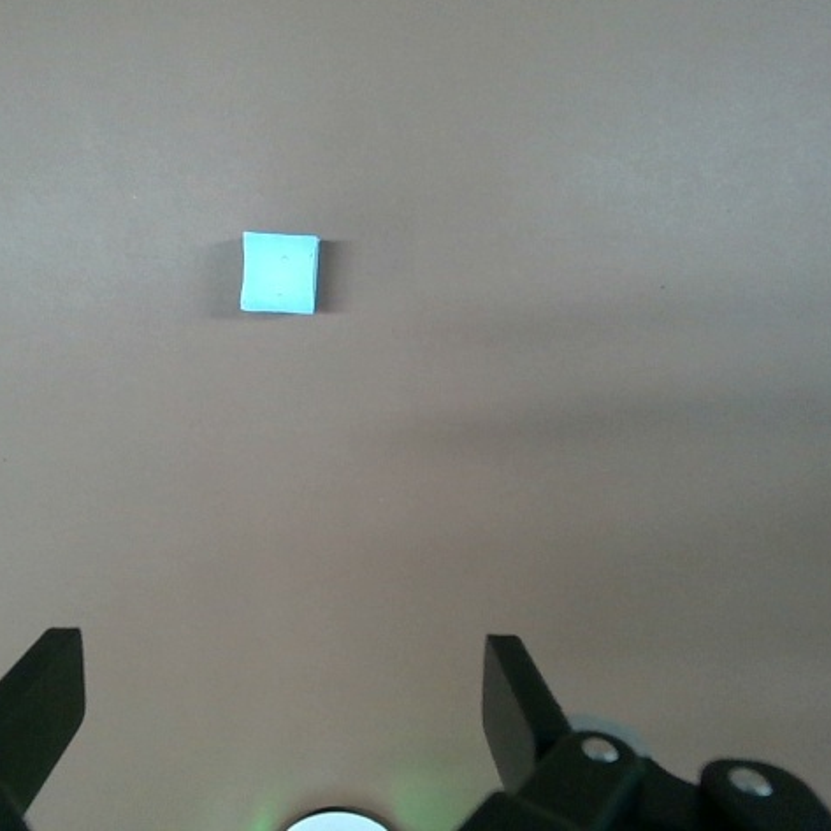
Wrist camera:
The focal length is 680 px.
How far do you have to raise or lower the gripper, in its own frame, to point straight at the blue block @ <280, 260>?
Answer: Move the gripper 154 mm up.
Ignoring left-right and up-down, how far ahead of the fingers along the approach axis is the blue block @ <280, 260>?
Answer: Approx. 400 mm.
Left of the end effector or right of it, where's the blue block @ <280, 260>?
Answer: Left for the blue block @ <280, 260>.
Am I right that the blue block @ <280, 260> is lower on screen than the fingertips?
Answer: No.
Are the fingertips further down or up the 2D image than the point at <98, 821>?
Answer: The fingertips are further up in the 2D image.
